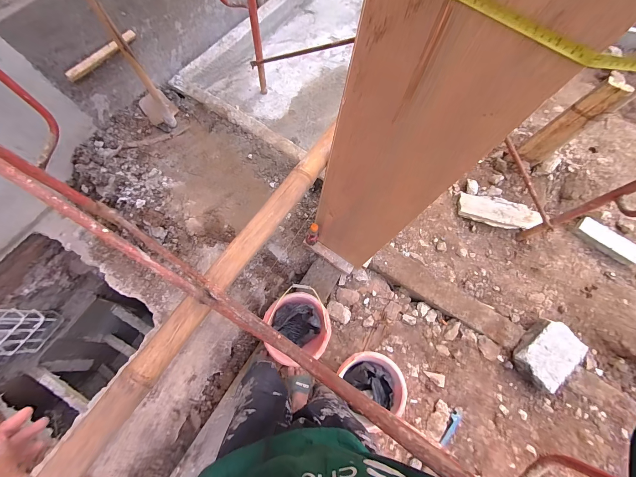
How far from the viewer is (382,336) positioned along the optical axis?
4.755 ft

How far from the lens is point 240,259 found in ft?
2.31

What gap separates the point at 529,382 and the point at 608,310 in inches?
22.77

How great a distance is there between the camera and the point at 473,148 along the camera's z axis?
51.6 centimetres

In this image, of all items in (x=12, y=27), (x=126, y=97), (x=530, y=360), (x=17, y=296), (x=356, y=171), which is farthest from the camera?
(x=17, y=296)

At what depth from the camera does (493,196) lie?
1.71 metres

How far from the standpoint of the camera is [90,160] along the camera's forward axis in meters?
1.43

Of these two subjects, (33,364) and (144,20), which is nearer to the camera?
(144,20)

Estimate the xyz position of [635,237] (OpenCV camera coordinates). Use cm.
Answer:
(176.1, -0.7, 158.5)

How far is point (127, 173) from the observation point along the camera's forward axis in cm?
143.5

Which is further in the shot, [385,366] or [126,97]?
[126,97]

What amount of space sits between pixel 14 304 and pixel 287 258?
1.70 meters

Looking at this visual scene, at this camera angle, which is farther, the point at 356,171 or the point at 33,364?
the point at 33,364

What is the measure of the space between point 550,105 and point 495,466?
211.2cm

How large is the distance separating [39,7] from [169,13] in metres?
0.59

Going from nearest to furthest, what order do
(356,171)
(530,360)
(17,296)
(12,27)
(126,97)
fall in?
(356,171) → (12,27) → (530,360) → (126,97) → (17,296)

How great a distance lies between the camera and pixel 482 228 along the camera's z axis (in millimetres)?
1686

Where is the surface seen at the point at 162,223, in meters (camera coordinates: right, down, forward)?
(-0.790, -0.080, 1.400)

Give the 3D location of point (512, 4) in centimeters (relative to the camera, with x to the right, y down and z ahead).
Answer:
(22.6, -27.4, 32.7)

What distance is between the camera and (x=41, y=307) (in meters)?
1.77

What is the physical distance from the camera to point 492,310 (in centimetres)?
151.7

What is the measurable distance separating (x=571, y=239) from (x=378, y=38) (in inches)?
69.52

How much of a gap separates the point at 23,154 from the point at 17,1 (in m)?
0.56
